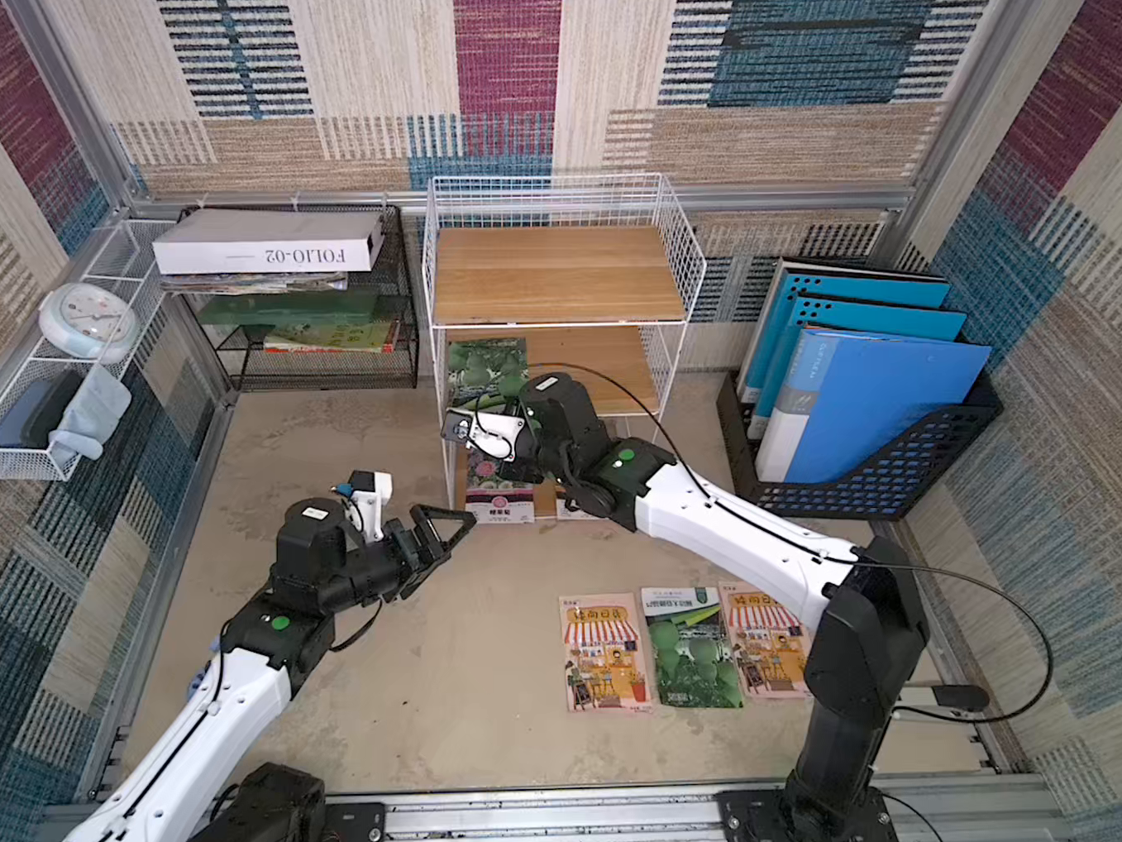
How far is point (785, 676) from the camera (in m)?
0.866
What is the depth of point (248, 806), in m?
0.616
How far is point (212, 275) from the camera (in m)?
0.812
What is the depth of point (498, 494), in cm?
104.8
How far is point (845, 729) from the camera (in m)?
0.546
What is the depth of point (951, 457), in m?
0.900
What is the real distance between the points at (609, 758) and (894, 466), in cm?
58.1
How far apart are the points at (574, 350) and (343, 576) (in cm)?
47.9
